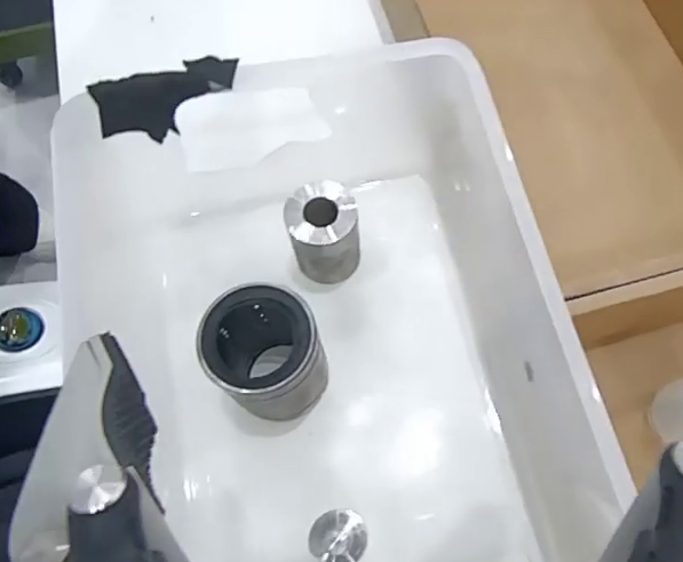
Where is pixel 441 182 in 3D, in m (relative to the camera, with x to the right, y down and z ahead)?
(0.058, -0.061, 0.339)

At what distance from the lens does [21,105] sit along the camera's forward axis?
115.3 centimetres

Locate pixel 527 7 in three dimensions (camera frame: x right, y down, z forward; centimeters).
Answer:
(13.6, -20.7, 40.1)

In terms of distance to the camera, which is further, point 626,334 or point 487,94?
point 626,334

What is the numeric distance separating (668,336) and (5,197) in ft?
3.296

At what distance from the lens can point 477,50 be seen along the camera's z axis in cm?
38.6

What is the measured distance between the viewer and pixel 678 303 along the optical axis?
0.263 metres

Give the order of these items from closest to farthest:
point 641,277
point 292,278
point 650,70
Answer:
point 641,277 → point 292,278 → point 650,70

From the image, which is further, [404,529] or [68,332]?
[404,529]

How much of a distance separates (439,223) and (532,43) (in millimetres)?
166

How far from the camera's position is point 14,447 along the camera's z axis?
1.999ft

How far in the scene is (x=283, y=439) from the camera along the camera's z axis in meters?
0.294

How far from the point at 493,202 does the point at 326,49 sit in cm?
20.9

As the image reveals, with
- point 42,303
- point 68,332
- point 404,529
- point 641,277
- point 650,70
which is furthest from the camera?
point 42,303

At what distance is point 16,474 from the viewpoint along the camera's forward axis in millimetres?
606

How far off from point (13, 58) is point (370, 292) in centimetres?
105.3

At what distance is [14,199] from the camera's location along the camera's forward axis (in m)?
0.979

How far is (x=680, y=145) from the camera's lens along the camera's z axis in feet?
1.137

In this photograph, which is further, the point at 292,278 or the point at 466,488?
the point at 292,278

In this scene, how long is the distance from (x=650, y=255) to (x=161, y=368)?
11.59 inches

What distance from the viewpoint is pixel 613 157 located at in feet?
1.133

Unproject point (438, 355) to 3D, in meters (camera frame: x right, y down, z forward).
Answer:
(0.051, 0.043, 0.305)

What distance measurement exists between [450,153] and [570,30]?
179 mm
